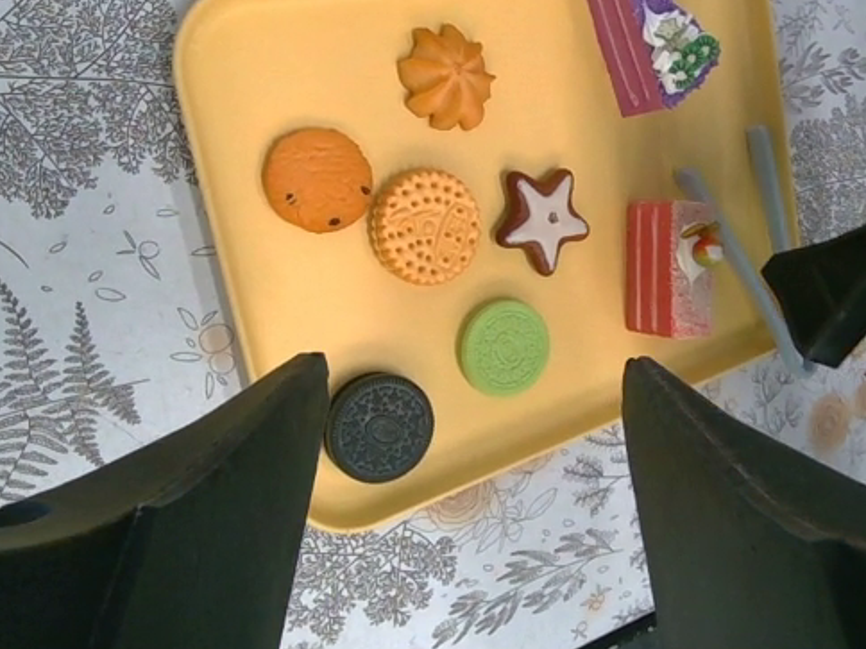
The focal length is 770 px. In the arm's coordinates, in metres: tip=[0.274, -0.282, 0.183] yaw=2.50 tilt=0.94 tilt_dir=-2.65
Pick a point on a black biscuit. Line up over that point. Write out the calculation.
Black biscuit: at (378, 426)
Spot straight below the gripper: (258, 297)
Error right in the picture ≈ 0.045 m
Error up in the picture ≈ -0.054 m
Picture right, in the arm's axes = (cos(yaw), sin(yaw)) = (cos(2.50), sin(2.50)) = (-0.801, 0.598)
Picture up, in the arm's axes = (-sin(yaw), cos(yaw)) = (-0.598, -0.801)
Move = error right * picture right + error up * picture up = 0.045 * (-0.801, 0.598) + (-0.054) * (-0.598, -0.801) = (-0.004, 0.070) m
New position = tip + move = (0.274, -0.282) + (-0.004, 0.070) = (0.270, -0.212) m
Length of the move = sqrt((-0.004)^2 + 0.070^2) = 0.070 m
Lined up before the move (within 0.02 m)? 0.070 >= 0.02, so no
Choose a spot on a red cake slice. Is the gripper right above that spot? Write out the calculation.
Red cake slice: at (664, 267)
Spot straight below the gripper: (258, 297)
Error right in the picture ≈ 0.183 m
Error up in the picture ≈ 0.008 m
Picture right, in the arm's axes = (cos(yaw), sin(yaw)) = (cos(2.50), sin(2.50)) = (-0.801, 0.598)
Picture up, in the arm's axes = (-sin(yaw), cos(yaw)) = (-0.598, -0.801)
Move = error right * picture right + error up * picture up = 0.183 * (-0.801, 0.598) + 0.008 * (-0.598, -0.801) = (-0.151, 0.103) m
New position = tip + move = (0.274, -0.282) + (-0.151, 0.103) = (0.123, -0.179) m
Length of the move = sqrt((-0.151)^2 + 0.103^2) = 0.183 m
Lined up (within 0.02 m)? 0.183 >= 0.02, so no
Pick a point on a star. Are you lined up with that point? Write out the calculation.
Star: at (543, 219)
Spot straight below the gripper: (258, 297)
Error right in the picture ≈ 0.125 m
Error up in the picture ≈ 0.031 m
Picture right, in the arm's axes = (cos(yaw), sin(yaw)) = (cos(2.50), sin(2.50)) = (-0.801, 0.598)
Picture up, in the arm's axes = (-sin(yaw), cos(yaw)) = (-0.598, -0.801)
Move = error right * picture right + error up * picture up = 0.125 * (-0.801, 0.598) + 0.031 * (-0.598, -0.801) = (-0.119, 0.050) m
New position = tip + move = (0.274, -0.282) + (-0.119, 0.050) = (0.155, -0.232) m
Length of the move = sqrt((-0.119)^2 + 0.050^2) = 0.129 m
Lined up (within 0.02 m)? 0.129 >= 0.02, so no
